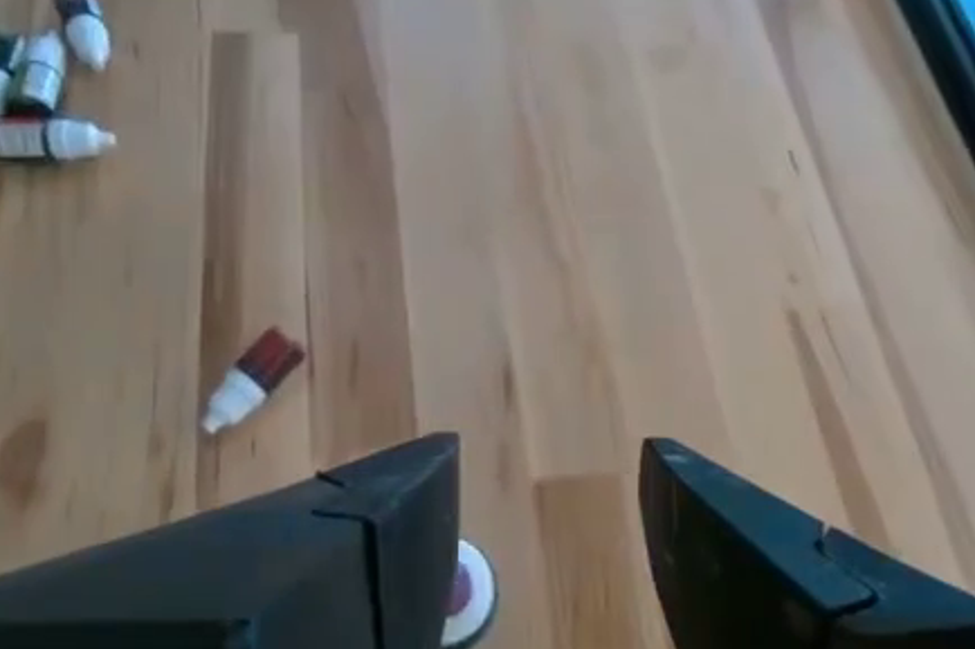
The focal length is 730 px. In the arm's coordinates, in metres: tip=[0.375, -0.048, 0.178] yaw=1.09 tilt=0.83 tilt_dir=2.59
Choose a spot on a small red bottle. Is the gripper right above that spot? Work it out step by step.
Small red bottle: pixel (250, 385)
Going straight down, the gripper lands at: (478, 610)
Error right in the image ≈ -0.090 m
Error up in the image ≈ 0.078 m
Image right, in the arm's axes = (cos(yaw), sin(yaw)) = (cos(1.09), sin(1.09)) = (0.462, 0.887)
Image up, in the arm's axes = (-sin(yaw), cos(yaw)) = (-0.887, 0.462)
Move = error right · image right + error up · image up = -0.090 · (0.462, 0.887) + 0.078 · (-0.887, 0.462) = (-0.111, -0.044) m
Target = tip + move = (0.375, -0.048) + (-0.111, -0.044) = (0.264, -0.092) m
Length of the move = √((-0.111)² + (-0.044)²) = 0.119 m
Lined up (within 0.02 m)? 0.119 ≥ 0.02, so no
